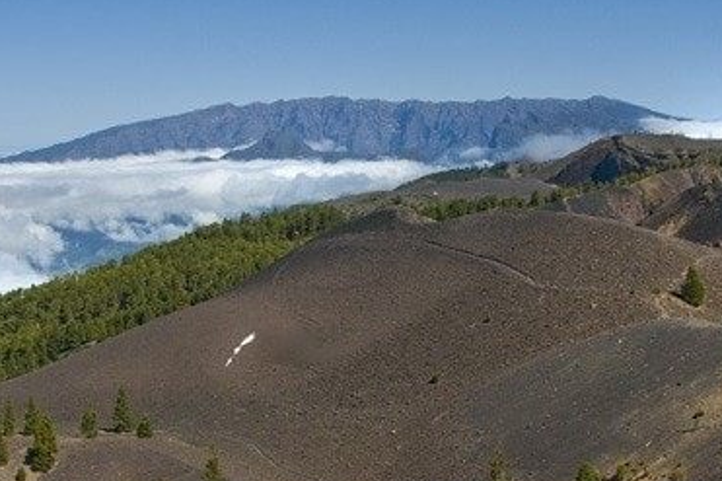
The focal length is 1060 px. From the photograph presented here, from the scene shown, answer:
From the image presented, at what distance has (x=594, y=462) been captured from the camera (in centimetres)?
5717

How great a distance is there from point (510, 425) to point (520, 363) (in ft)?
34.2

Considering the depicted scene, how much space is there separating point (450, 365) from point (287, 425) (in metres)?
13.2

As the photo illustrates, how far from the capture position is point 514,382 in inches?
2888

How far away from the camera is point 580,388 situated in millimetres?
67946

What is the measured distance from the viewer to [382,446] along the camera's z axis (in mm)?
69680

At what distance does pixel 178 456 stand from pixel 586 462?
962 inches

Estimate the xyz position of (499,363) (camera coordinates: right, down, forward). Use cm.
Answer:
(999, 895, 7779)

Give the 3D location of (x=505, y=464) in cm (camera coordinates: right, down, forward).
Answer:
(810, 1268, 6043)

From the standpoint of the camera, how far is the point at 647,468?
53.9 meters

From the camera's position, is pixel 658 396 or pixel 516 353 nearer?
pixel 658 396

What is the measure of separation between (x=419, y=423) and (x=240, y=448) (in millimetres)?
12198

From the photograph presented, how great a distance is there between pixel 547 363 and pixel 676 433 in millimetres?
18832

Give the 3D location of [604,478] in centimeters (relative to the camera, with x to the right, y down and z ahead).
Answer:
(1238, 1215, 5482)

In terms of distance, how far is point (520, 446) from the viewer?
63283mm

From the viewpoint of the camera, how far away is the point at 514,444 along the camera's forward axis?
2511 inches

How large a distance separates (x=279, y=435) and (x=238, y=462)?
6.79 meters

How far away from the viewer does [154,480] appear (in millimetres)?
60213

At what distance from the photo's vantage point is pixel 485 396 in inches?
2876
